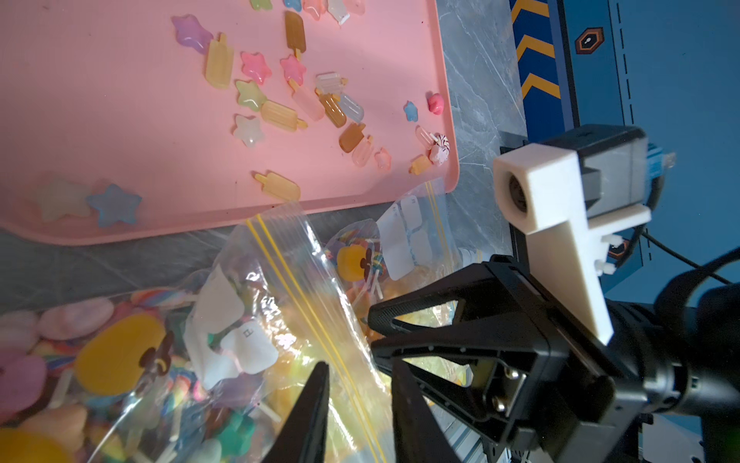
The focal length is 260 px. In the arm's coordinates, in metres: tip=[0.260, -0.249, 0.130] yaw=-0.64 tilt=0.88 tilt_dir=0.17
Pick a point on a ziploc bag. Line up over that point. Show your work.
Ziploc bag: at (266, 340)
Going straight down, the gripper lands at: (258, 322)
Gap right in the image ≈ -0.018 m (measured in the arm's xy plane; from this camera angle, the point appears right of the landing spot)
Gap up in the image ≈ 0.004 m
Image right, in the arm's axes = (cos(yaw), sin(yaw)) = (cos(-0.64), sin(-0.64)) = (0.802, -0.597)
Image up, in the arm's axes = (-sin(yaw), cos(yaw)) = (0.597, 0.802)
Move = gap right · image right + gap up · image up = -0.018 · (0.802, -0.597) + 0.004 · (0.597, 0.802) = (-0.012, 0.014) m
Target = tip + move = (0.260, -0.249) + (-0.012, 0.014) = (0.248, -0.235) m
Length of the move = √((-0.012)² + 0.014²) = 0.018 m
Lined up to begin with (within 0.02 m)? 0.018 < 0.02, so yes
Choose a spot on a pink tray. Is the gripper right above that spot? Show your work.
Pink tray: at (114, 111)
Going straight down, the gripper lands at: (258, 322)
Gap right in the image ≈ -0.084 m
Gap up in the image ≈ 0.114 m
Image right, in the arm's axes = (cos(yaw), sin(yaw)) = (cos(-0.64), sin(-0.64)) = (0.802, -0.597)
Image up, in the arm's axes = (-sin(yaw), cos(yaw)) = (0.597, 0.802)
Move = gap right · image right + gap up · image up = -0.084 · (0.802, -0.597) + 0.114 · (0.597, 0.802) = (0.001, 0.142) m
Target = tip + move = (0.260, -0.249) + (0.001, 0.142) = (0.261, -0.107) m
Length of the move = √(0.001² + 0.142²) = 0.142 m
Lined up (within 0.02 m)? 0.142 ≥ 0.02, so no
